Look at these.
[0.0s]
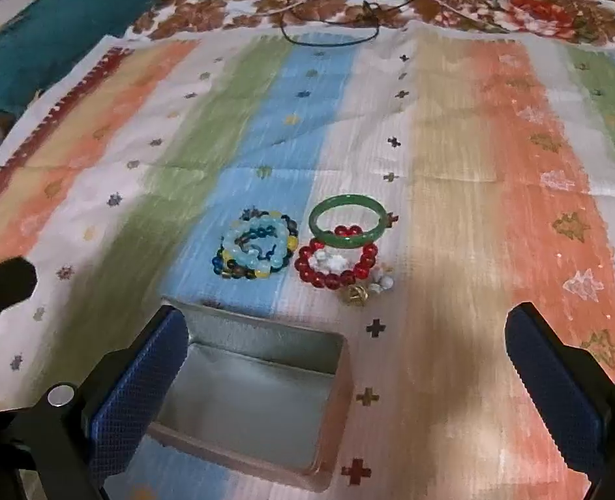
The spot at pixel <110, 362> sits 0.09 metres from the camera.
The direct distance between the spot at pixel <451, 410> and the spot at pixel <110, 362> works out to 0.24 metres.
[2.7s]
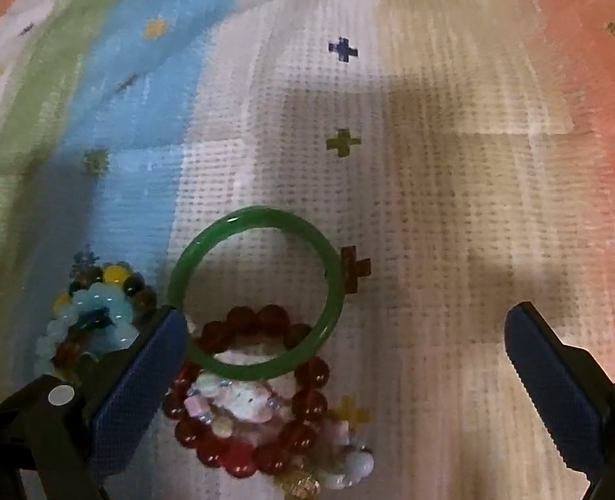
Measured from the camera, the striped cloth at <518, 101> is 0.17 metres away.
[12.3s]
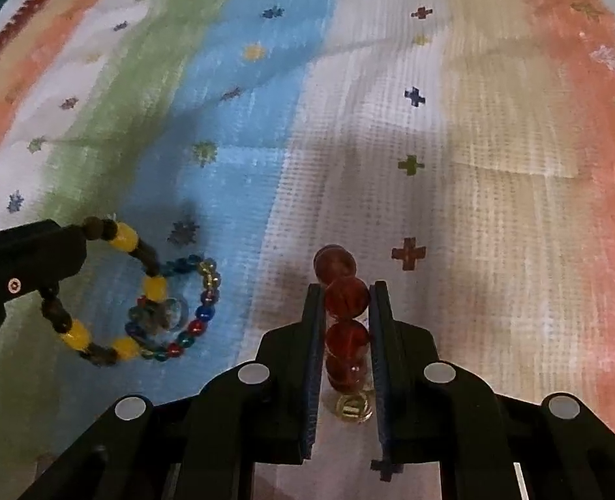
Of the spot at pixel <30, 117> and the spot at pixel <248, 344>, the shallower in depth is the spot at pixel <248, 344>.
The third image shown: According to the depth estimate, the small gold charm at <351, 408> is 0.19 metres from the camera.
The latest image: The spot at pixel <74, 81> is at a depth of 0.34 metres.
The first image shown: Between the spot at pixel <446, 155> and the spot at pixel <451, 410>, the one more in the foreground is the spot at pixel <451, 410>.
